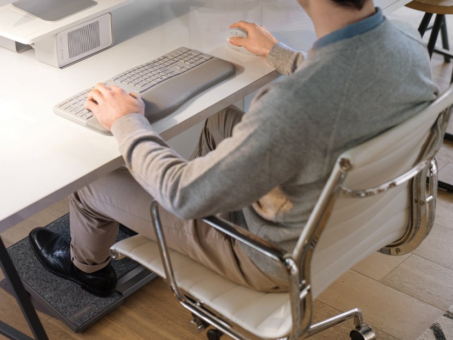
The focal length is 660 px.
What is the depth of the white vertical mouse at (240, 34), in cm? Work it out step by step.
Edge pixels: (229, 28), (255, 55)
Physical size: about 10.4 cm
Size in pixels = sqrt((255 - 229)^2 + (55 - 28)^2) = 37 px
Depth = focal length * physical size / size in pixels = 660 * 10.4 / 37 = 185.5 cm
